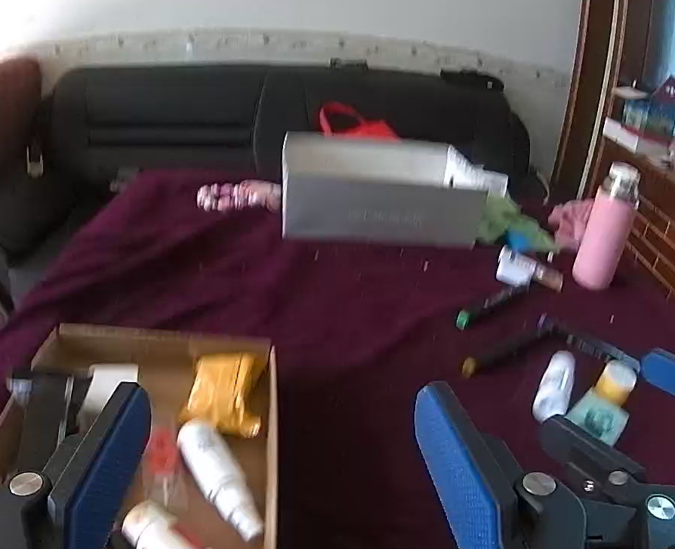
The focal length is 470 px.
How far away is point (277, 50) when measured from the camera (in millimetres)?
1642

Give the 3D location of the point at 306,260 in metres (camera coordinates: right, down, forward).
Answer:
(-0.039, -0.017, 0.586)

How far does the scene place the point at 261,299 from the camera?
20.03 inches

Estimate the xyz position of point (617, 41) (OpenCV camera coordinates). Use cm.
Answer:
(103.8, -82.0, 129.5)

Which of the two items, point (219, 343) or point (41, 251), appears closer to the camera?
point (219, 343)

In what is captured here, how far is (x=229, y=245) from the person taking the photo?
59.8 cm

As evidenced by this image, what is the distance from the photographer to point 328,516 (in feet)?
0.976

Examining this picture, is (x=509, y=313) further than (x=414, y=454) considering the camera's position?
Yes

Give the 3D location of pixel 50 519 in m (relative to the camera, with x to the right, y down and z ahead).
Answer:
(-0.053, 0.047, 0.067)

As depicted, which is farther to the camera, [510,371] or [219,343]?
[510,371]

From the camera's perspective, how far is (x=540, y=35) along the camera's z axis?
168.3 cm

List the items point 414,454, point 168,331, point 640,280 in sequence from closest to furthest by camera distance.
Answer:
point 414,454 < point 168,331 < point 640,280

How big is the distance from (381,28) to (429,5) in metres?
0.226

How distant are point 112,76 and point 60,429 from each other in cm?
158.2

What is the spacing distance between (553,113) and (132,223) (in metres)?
1.890

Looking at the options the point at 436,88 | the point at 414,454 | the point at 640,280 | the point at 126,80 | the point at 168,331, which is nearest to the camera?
the point at 414,454

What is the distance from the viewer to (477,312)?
0.519m

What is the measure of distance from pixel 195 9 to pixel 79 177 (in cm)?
78.6

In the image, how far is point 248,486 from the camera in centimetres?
30.3

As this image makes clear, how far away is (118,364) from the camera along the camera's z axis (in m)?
0.381

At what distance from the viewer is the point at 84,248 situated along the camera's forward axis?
534 millimetres

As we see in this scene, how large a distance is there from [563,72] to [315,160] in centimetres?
164.0

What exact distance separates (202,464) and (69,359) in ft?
0.586
